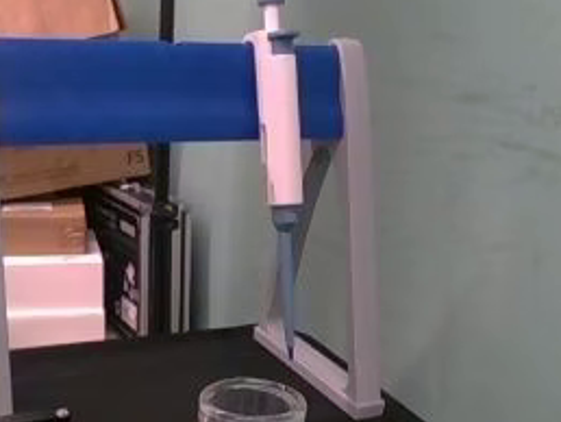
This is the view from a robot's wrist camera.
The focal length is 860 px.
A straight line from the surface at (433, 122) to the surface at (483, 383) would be 31.6 centimeters long.
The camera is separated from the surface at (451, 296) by 106.7 centimeters.
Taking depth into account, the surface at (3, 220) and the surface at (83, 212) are 16.5 centimeters apart.
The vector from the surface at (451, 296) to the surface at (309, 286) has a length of 30.4 centimeters.
